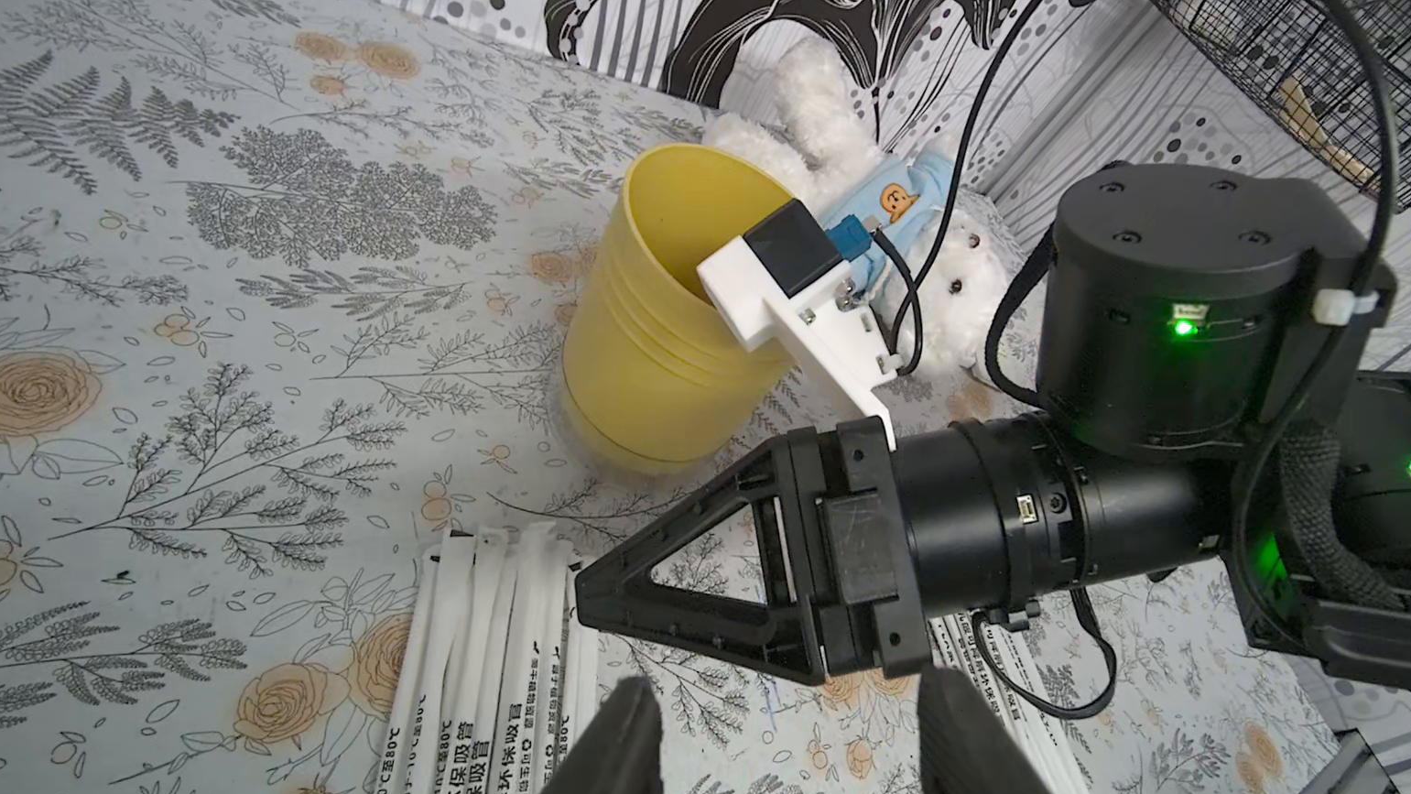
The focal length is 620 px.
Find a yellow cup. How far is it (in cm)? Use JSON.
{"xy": [666, 383], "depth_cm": 28.3}
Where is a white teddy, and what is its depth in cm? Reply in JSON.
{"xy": [837, 154], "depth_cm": 56.9}
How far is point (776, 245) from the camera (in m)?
0.22
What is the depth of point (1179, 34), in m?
0.78
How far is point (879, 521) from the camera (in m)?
0.16
